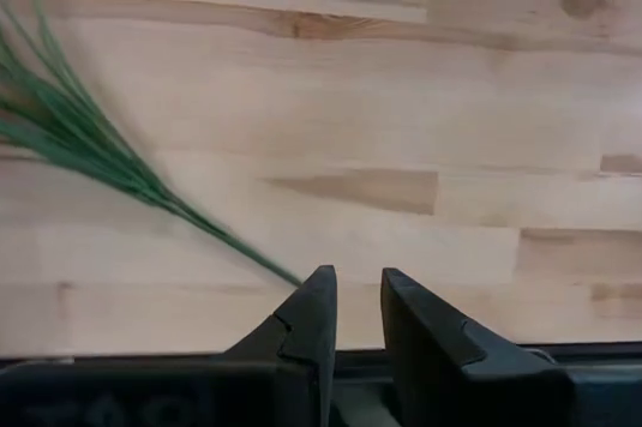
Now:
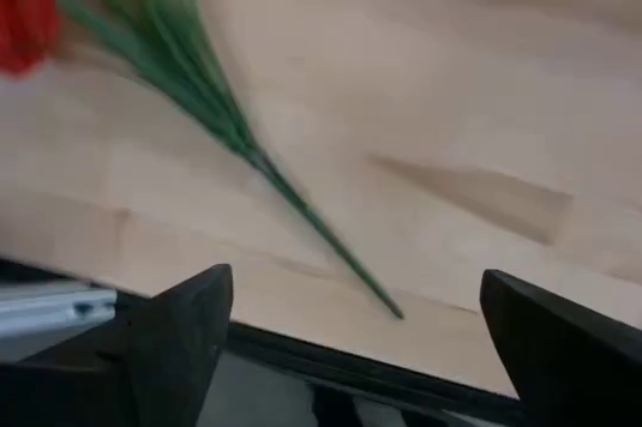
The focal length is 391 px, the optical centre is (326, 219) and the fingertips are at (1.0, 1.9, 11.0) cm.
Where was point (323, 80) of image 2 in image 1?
[213, 126]
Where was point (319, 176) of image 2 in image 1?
[232, 207]
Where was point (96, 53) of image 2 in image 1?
[5, 150]
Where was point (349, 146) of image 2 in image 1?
[248, 175]
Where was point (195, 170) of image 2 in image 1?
[121, 230]
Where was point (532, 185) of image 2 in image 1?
[404, 171]
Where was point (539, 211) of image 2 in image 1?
[416, 190]
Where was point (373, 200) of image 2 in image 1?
[282, 215]
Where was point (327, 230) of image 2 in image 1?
[250, 251]
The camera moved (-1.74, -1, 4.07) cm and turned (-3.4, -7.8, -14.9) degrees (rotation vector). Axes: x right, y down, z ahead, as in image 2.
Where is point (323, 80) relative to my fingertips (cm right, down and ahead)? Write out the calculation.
In image 1: (213, 126)
Lens distortion: small
Without the rotation = (213, 126) rotated by (3.4, 7.8, 14.9) degrees = (297, 85)
Shift in x = 297 - 323 = -26 px
Pixels from centre = 297 - 326 = -29 px
Depth = (focal length * move right - pixels from centre * move ahead) / shift = (391 * (-1.74) - (-29) * 4.07) / (-26) = (-680.34 - (-118.03)) / (-26) = -562.31 / (-26) = 21.6 cm
Right of the camera = (x - centre x) * depth / focal length = (323 - 326) * 21.6 / 391 = -0.2 cm
Down from the camera = (y - centre y) * depth / focal length = (80 - 219) * 21.6 / 391 = -7.7 cm
From the fingertips = (right, down, depth) - fingertips = (-0.2, -7.7, 21.6) - (1.0, 1.9, 11.0) = (-1.2, -9.6, 10.6) cm
Would closing now pinch that exact spot? no
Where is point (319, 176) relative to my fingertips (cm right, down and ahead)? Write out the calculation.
In image 1: (232, 207)
Lens distortion: small
Without the rotation = (232, 207) rotated by (3.4, 7.8, 14.9) degrees = (295, 168)
Shift in x = 295 - 319 = -24 px
Pixels from centre = 295 - 326 = -31 px
Depth = (focal length * move right - pixels from centre * move ahead) / shift = (391 * (-1.74) - (-31) * 4.07) / (-24) = (-680.34 - (-126.17)) / (-24) = -554.17 / (-24) = 23.1 cm
Right of the camera = (x - centre x) * depth / focal length = (319 - 326) * 23.1 / 391 = -0.4 cm
Down from the camera = (y - centre y) * depth / focal length = (176 - 219) * 23.1 / 391 = -2.5 cm
From the fingertips = (right, down, depth) - fingertips = (-0.4, -2.5, 23.1) - (1.0, 1.9, 11.0) = (-1.4, -4.4, 12.1) cm
Would closing now pinch that exact spot? no
